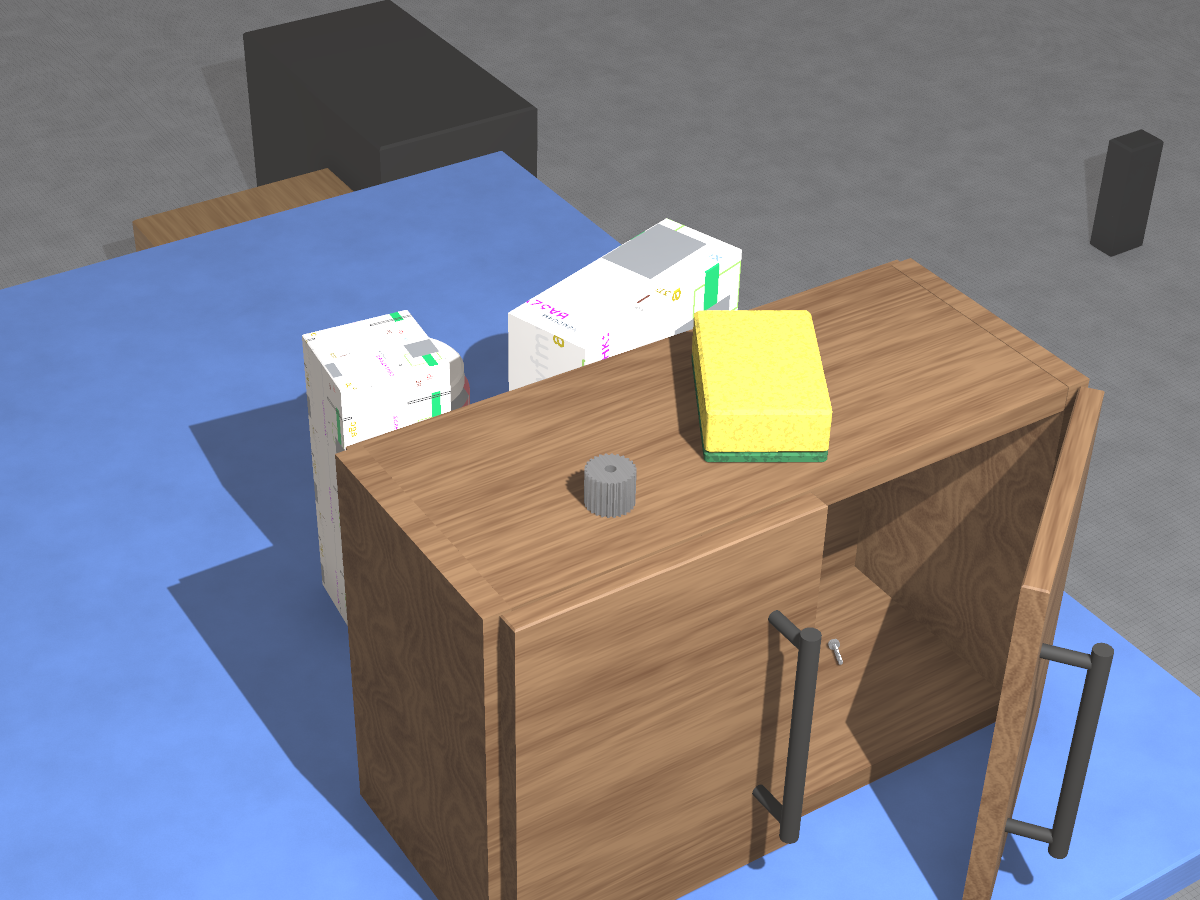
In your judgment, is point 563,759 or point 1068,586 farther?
point 1068,586

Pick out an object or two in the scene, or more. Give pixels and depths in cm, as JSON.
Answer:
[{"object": "gear", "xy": [610, 485], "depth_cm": 98.2}]

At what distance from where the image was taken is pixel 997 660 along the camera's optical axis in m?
1.233

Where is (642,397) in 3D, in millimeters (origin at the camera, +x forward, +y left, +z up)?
(1080, -23, 29)

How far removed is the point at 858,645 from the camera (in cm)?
127.4

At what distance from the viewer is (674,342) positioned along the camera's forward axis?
1126 mm

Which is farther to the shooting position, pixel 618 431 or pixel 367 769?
pixel 367 769

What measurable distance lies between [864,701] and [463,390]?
347mm

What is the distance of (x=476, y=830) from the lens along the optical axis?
3.365 ft

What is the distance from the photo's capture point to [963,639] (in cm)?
125.7

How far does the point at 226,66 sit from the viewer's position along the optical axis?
154.91 inches

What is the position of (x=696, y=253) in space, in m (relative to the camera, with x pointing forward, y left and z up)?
(1.249, -0.061, 0.124)

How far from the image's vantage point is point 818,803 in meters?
1.175

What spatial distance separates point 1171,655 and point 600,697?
1751 millimetres

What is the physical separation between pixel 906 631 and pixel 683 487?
328mm

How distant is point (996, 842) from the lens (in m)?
1.057

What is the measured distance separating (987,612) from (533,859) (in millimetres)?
361

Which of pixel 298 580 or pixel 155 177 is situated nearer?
pixel 298 580
